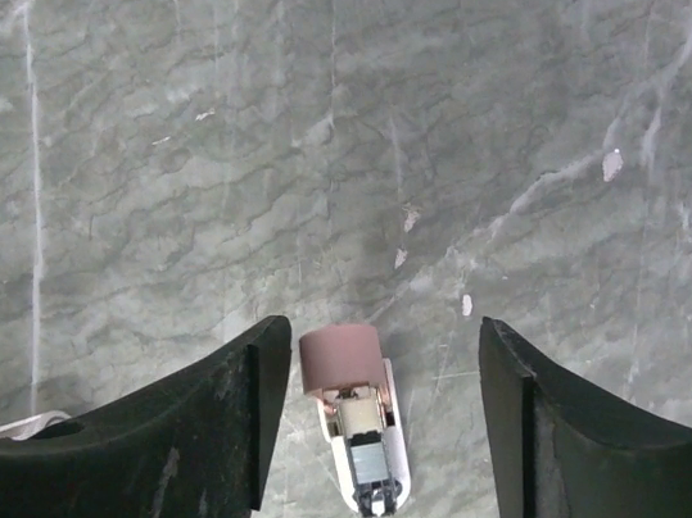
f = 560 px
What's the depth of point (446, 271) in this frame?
8.2 in
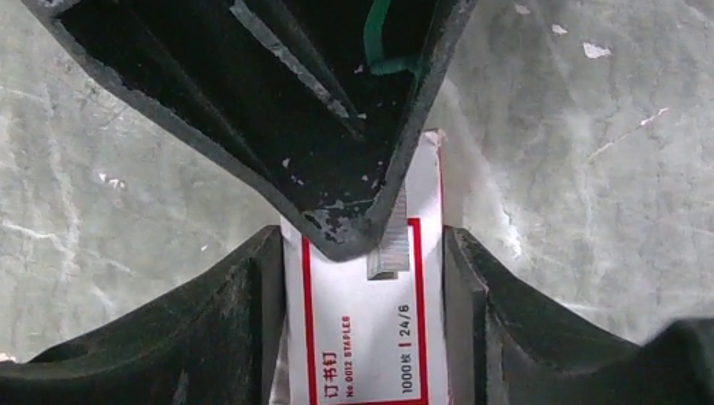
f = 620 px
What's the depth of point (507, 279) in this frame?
4.2 in
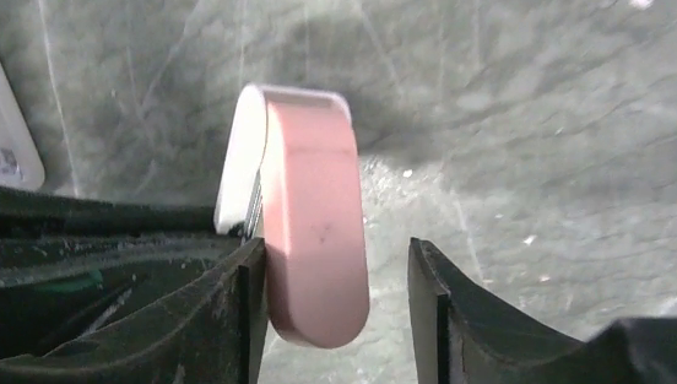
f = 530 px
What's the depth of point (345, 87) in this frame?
6.4 in
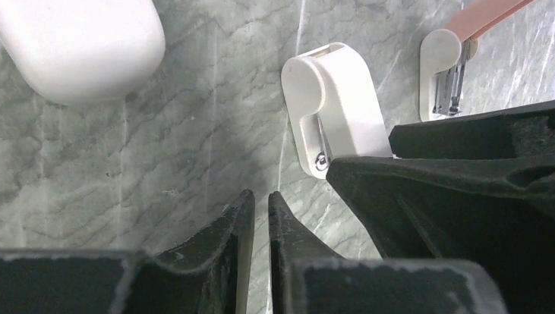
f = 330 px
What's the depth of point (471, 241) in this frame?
3.7 in
